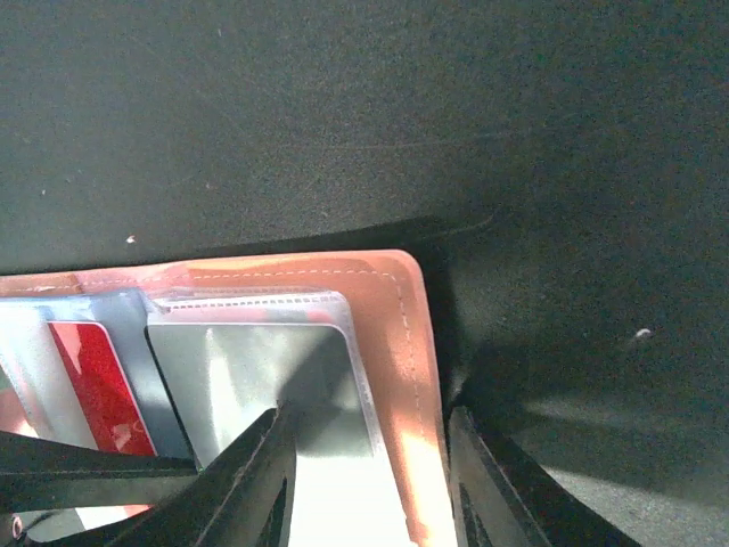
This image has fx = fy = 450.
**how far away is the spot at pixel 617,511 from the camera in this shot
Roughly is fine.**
88 millimeters.

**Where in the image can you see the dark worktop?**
341,115

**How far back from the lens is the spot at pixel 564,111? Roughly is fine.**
68 millimeters.

